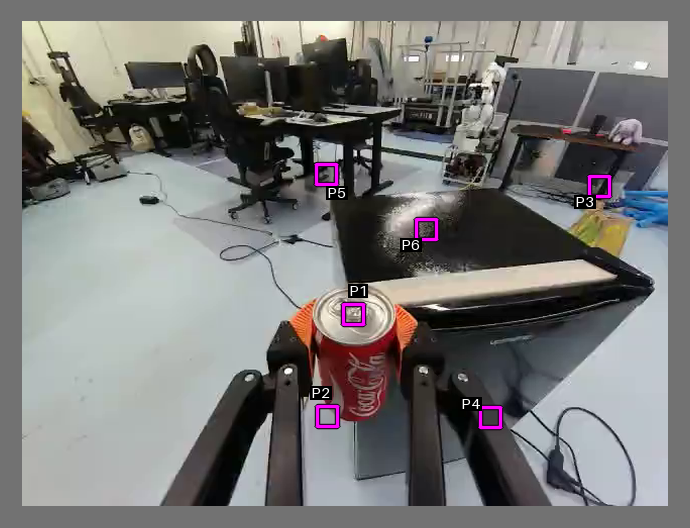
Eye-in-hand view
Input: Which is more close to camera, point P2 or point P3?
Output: Point P2
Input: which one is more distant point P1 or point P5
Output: Point P5
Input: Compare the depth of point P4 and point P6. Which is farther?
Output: Point P6
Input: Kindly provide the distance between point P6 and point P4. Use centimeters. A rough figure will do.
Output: 44 centimeters
